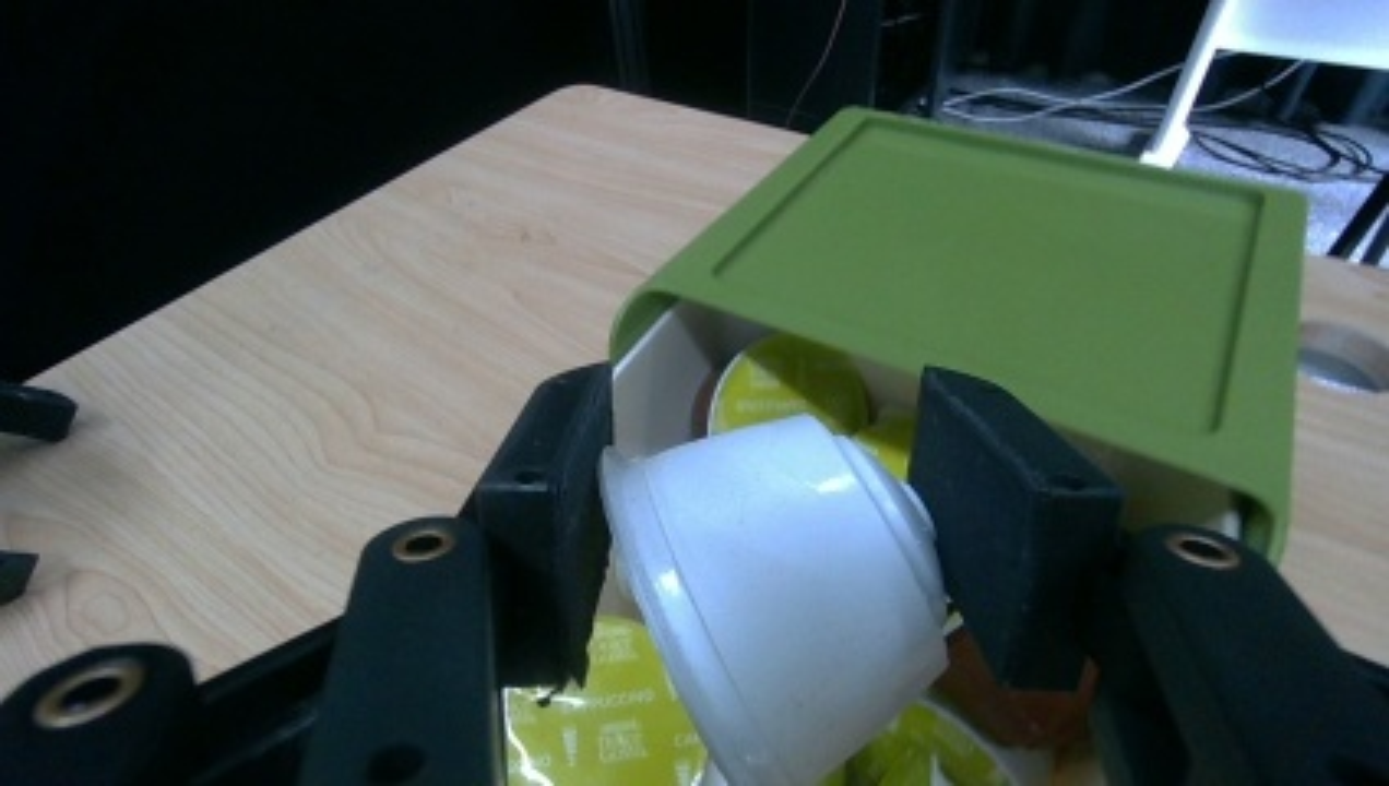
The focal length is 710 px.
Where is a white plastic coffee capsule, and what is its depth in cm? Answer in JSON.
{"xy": [787, 597], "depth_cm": 7.8}
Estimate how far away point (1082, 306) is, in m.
0.171
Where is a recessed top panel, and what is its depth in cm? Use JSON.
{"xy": [997, 247], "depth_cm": 19.3}
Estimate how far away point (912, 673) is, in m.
0.083
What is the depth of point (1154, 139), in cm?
156.0
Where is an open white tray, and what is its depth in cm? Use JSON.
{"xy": [656, 371], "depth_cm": 19.5}
